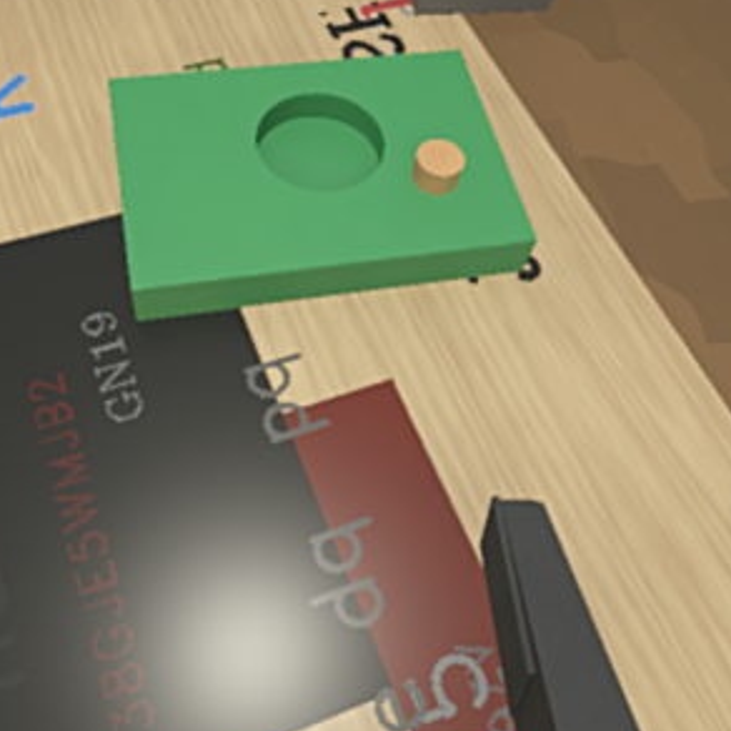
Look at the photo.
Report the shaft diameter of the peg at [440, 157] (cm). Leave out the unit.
1.4
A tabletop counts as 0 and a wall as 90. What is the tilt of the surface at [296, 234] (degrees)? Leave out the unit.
0
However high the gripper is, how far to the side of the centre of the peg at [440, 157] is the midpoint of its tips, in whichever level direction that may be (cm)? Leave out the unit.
13.4
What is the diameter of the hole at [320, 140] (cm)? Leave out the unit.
3.9
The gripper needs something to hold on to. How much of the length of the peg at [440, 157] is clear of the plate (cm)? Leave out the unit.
0.8
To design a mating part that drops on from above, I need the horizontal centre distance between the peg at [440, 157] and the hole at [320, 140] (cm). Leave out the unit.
3.6
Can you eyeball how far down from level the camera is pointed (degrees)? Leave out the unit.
61
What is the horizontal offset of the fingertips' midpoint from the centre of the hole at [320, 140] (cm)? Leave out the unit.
13.6
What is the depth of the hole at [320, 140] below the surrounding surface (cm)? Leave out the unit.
1.0
